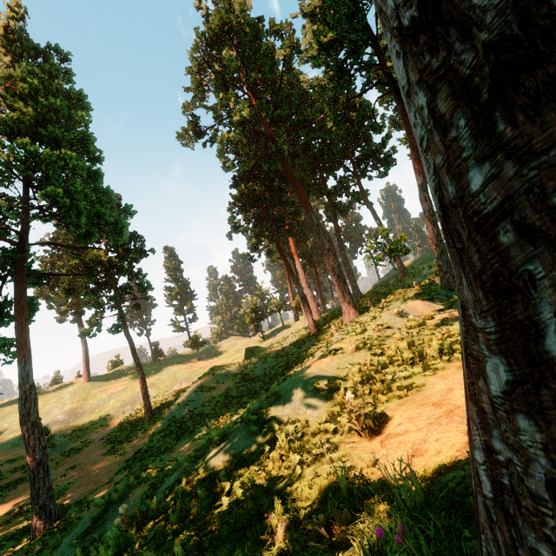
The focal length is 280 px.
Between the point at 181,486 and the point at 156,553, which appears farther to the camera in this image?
the point at 181,486

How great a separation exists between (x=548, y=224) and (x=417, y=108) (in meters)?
0.77

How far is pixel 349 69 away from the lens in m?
19.9

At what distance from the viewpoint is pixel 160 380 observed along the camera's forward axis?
38.2 m

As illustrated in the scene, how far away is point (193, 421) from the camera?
18.3 meters

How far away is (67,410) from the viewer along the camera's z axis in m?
32.8

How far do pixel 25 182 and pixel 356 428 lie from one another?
22.8 meters

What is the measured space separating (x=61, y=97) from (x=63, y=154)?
5949 mm

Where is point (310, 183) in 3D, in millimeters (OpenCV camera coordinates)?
(4611, -13340, 39344)

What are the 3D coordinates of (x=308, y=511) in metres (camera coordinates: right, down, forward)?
(0.40, 3.03, 3.61)

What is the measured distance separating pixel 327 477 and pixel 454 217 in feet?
14.0

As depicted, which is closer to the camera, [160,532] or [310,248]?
[160,532]

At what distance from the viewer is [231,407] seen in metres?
18.1

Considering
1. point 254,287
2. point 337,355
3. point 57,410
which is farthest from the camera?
point 254,287

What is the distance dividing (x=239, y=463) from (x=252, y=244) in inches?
888

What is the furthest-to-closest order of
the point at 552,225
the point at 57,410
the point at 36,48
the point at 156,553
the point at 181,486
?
the point at 57,410
the point at 36,48
the point at 181,486
the point at 156,553
the point at 552,225

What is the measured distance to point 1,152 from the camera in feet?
50.6

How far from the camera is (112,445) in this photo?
22594mm

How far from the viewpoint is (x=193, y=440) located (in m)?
15.6

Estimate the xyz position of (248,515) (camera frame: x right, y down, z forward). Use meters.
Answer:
(-0.43, 3.54, 4.14)

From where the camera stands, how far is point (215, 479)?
20.6 ft

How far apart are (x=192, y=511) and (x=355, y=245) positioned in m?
73.1

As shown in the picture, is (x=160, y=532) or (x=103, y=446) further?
(x=103, y=446)
